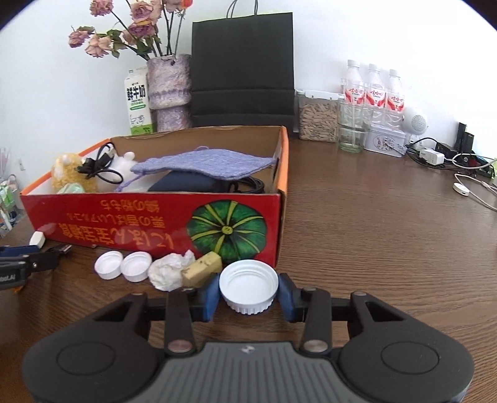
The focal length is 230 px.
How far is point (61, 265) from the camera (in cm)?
18.9
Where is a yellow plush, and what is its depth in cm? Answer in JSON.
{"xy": [64, 174], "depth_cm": 21.4}
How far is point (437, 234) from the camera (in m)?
0.22
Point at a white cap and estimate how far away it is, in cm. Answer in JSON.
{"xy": [247, 283], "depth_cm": 14.2}
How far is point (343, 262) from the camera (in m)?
0.20
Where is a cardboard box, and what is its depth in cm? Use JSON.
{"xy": [237, 225], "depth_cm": 16.3}
